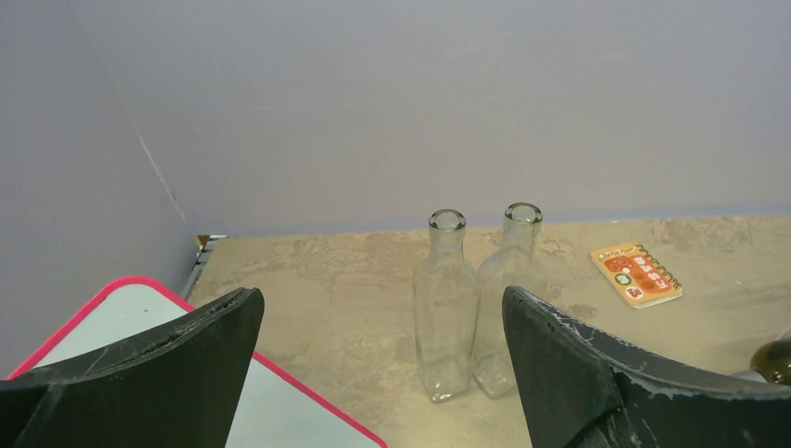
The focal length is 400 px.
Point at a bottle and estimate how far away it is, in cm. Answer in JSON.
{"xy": [443, 279], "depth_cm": 34.2}
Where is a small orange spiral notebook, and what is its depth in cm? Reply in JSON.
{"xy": [644, 282], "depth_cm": 56.9}
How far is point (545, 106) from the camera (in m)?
0.559
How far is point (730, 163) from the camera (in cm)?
61.5
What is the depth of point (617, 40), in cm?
50.0
